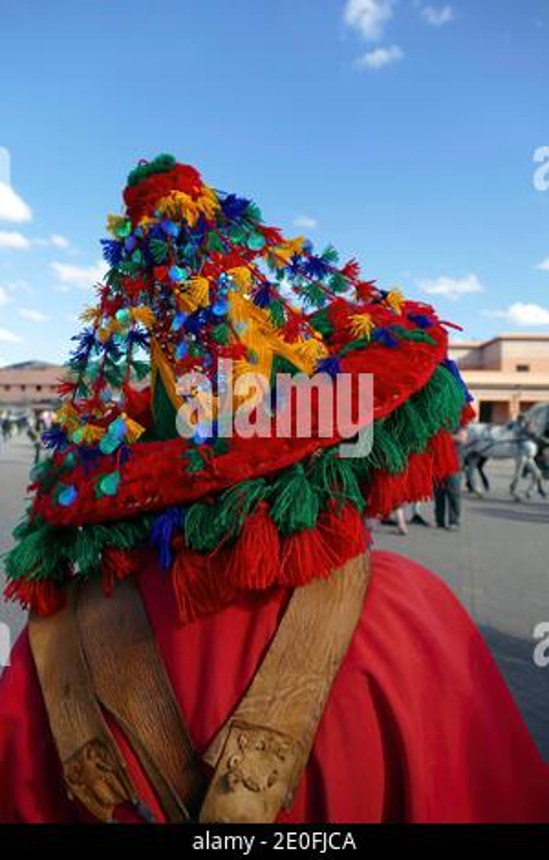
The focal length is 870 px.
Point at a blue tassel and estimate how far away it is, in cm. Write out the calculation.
Position in the image: (167, 533)
Opposite edges: (161, 566), (171, 507)
Size in the image = sqrt((171 - 161)^2 + (566 - 507)^2) = 60 px
Actual size: about 6.6 cm
Distance = focal length * actual size / size in the image = 870 * 6.6 / 60 = 95.7 cm
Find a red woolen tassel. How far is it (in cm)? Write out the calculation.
Position in the image: (255, 553)
Opposite edges: (246, 590), (266, 502)
Size in the image = sqrt((266 - 246)^2 + (590 - 502)^2) = 90 px
Actual size: about 9.6 cm
Distance = focal length * actual size / size in the image = 870 * 9.6 / 90 = 92.8 cm
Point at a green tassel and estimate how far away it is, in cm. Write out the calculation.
Position in the image: (295, 502)
Opposite edges: (295, 465), (295, 531)
Size in the image = 531 - 465 = 66 px
Actual size: about 7.0 cm
Distance = focal length * actual size / size in the image = 870 * 7.0 / 66 = 92.3 cm
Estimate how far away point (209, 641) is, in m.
0.97
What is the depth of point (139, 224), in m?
1.08
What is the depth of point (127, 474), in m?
1.00
